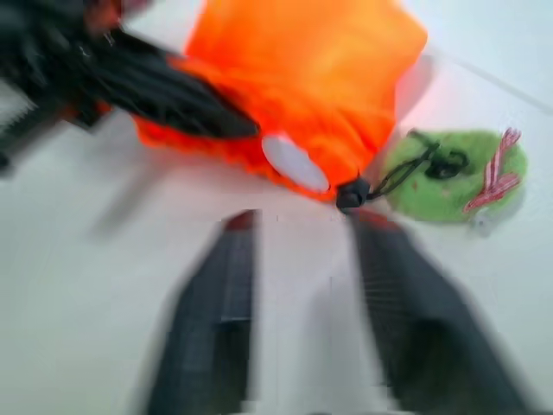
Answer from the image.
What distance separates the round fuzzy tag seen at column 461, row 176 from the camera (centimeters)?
16.9 cm, roughly.
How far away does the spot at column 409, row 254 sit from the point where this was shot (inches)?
Maybe 2.8 in.
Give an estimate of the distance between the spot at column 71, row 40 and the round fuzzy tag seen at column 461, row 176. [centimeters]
18.1 cm
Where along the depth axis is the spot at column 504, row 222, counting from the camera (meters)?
Its depth is about 0.171 m.
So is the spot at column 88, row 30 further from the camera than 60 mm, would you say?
yes
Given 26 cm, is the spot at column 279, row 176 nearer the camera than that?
yes
